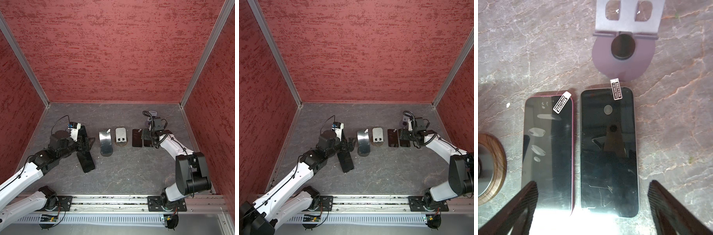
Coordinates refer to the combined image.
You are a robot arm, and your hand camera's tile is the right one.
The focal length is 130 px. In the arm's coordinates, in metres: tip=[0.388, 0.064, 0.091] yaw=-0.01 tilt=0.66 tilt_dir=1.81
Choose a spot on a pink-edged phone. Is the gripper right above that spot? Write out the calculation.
Pink-edged phone: at (547, 154)
Where the gripper would land: (600, 167)
Error right in the picture: about -0.070 m
Error up in the picture: about 0.014 m
Picture right, in the arm's axes = (cos(yaw), sin(yaw)) = (cos(-0.01), sin(-0.01)) = (1.000, -0.010)
Picture up, in the arm's axes = (-sin(yaw), cos(yaw)) = (0.010, 1.000)
Move = error right * picture right + error up * picture up = -0.070 * (1.000, -0.010) + 0.014 * (0.010, 1.000) = (-0.070, 0.015) m
Target = tip + move = (0.388, 0.064) + (-0.070, 0.015) = (0.318, 0.079) m
Distance to move = sqrt((-0.070)^2 + 0.015^2) = 0.072 m
Lined up (within 0.02 m)? 0.072 >= 0.02, so no
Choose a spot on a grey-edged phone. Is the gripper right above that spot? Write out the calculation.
Grey-edged phone: at (609, 154)
Where the gripper would land: (600, 167)
Error right in the picture: about 0.011 m
Error up in the picture: about 0.015 m
Picture right, in the arm's axes = (cos(yaw), sin(yaw)) = (cos(-0.01), sin(-0.01)) = (1.000, -0.010)
Picture up, in the arm's axes = (-sin(yaw), cos(yaw)) = (0.010, 1.000)
Move = error right * picture right + error up * picture up = 0.011 * (1.000, -0.010) + 0.015 * (0.010, 1.000) = (0.011, 0.015) m
Target = tip + move = (0.388, 0.064) + (0.011, 0.015) = (0.399, 0.079) m
Distance to move = sqrt(0.011^2 + 0.015^2) = 0.019 m
Lined up (within 0.02 m)? 0.019 < 0.02, so yes
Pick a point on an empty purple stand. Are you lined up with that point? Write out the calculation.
Empty purple stand: at (624, 52)
Where the gripper would land: (600, 167)
Error right in the picture: about 0.035 m
Error up in the picture: about 0.140 m
Picture right, in the arm's axes = (cos(yaw), sin(yaw)) = (cos(-0.01), sin(-0.01)) = (1.000, -0.010)
Picture up, in the arm's axes = (-sin(yaw), cos(yaw)) = (0.010, 1.000)
Move = error right * picture right + error up * picture up = 0.035 * (1.000, -0.010) + 0.140 * (0.010, 1.000) = (0.036, 0.140) m
Target = tip + move = (0.388, 0.064) + (0.036, 0.140) = (0.424, 0.204) m
Distance to move = sqrt(0.036^2 + 0.140^2) = 0.145 m
Lined up (within 0.02 m)? 0.145 >= 0.02, so no
